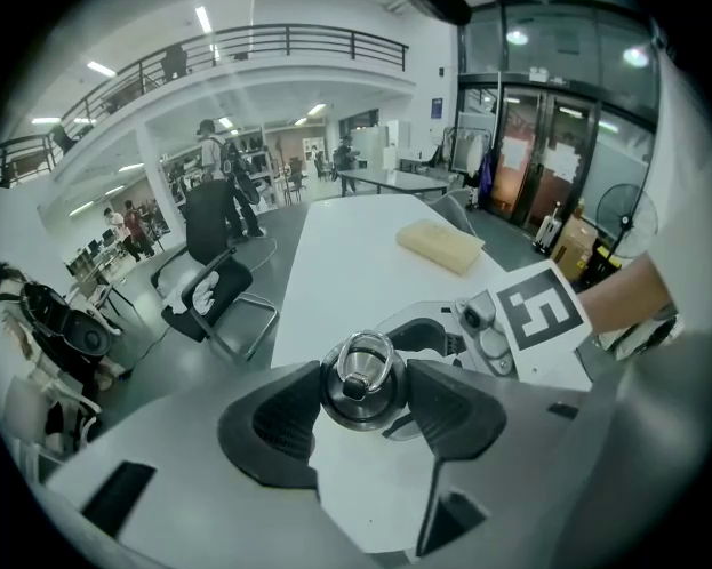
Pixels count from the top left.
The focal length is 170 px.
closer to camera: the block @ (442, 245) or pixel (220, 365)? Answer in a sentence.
The block @ (442, 245) is in front.

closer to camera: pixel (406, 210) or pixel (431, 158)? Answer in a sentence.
Pixel (406, 210) is in front.

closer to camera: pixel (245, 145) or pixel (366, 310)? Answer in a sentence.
Pixel (366, 310) is in front.

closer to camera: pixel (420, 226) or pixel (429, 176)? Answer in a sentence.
Pixel (420, 226) is in front.

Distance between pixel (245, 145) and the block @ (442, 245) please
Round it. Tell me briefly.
About 461 cm apart.

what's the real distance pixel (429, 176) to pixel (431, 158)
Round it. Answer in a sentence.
They're about 62 cm apart.

